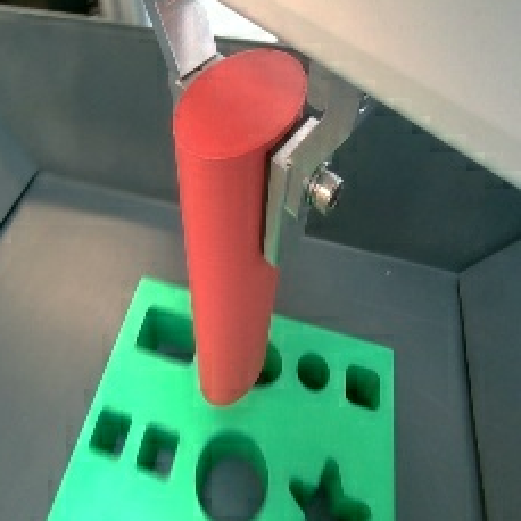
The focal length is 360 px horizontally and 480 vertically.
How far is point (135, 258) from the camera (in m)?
0.416
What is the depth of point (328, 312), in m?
0.375
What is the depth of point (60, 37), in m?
0.365
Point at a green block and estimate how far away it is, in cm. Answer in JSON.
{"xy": [312, 435], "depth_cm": 26.7}
